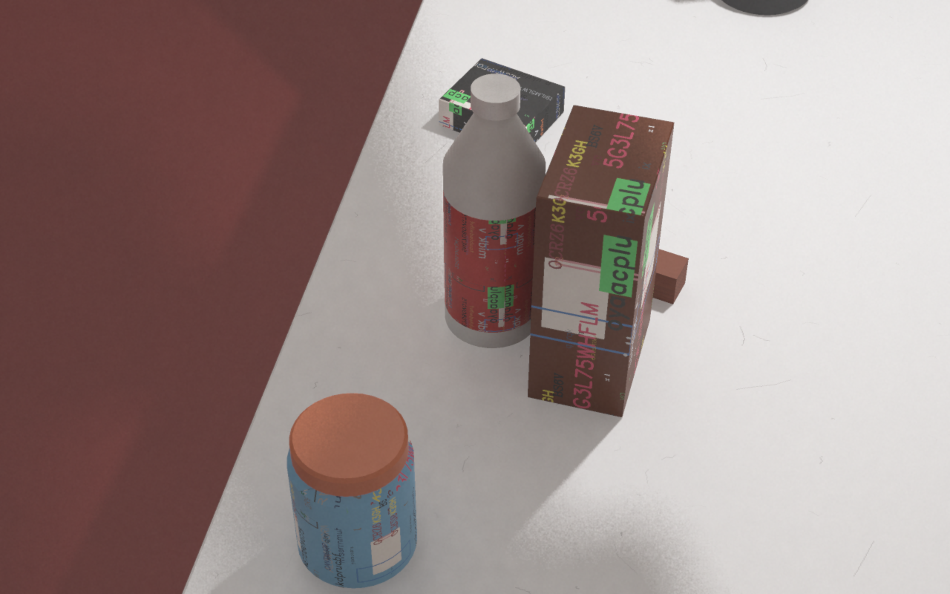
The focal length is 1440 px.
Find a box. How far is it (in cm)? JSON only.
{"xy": [597, 258], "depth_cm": 84.0}
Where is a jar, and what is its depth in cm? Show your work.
Pixel: (352, 490)
Edges: (290, 493), (414, 487)
Apparent size = sqrt((414 - 290)^2 + (493 - 487)^2) = 124 px
True size ≈ 6.9 cm
Depth = focal length * true size / apparent size = 1440 * 6.9 / 124 = 80.1 cm
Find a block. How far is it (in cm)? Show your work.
Pixel: (669, 276)
Edges: (666, 301), (673, 253)
Apparent size = sqrt((673 - 666)^2 + (301 - 253)^2) = 49 px
True size ≈ 3.4 cm
Depth = focal length * true size / apparent size = 1440 * 3.4 / 49 = 99.9 cm
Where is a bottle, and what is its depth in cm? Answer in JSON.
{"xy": [490, 218], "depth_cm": 89.3}
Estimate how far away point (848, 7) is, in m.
1.279
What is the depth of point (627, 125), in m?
0.870
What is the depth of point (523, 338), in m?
0.977
